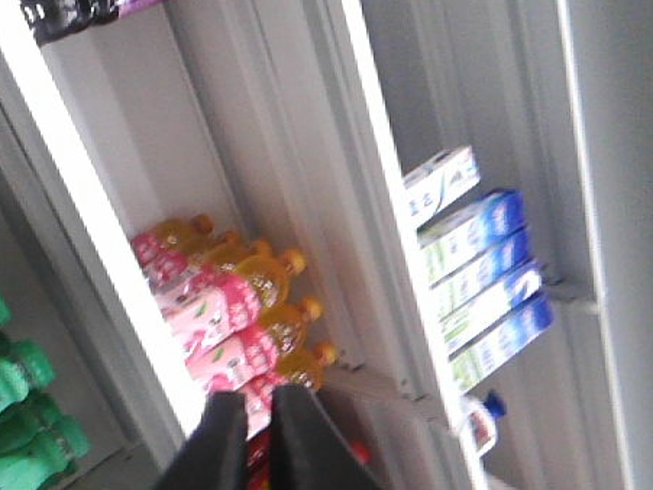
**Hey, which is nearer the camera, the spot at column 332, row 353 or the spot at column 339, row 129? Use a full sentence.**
Depth-wise, of the spot at column 332, row 353 and the spot at column 339, row 129, the nearer is the spot at column 339, row 129.

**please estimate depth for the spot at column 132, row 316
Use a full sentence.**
In this image, the depth of the spot at column 132, row 316 is roughly 49.9 centimetres.

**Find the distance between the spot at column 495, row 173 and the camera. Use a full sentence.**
Relative to the camera, the spot at column 495, row 173 sits at a depth of 96.0 centimetres.

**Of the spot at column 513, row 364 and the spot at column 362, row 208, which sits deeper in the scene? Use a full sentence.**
From the camera's viewpoint, the farther of the spot at column 513, row 364 and the spot at column 362, row 208 is the spot at column 513, row 364.

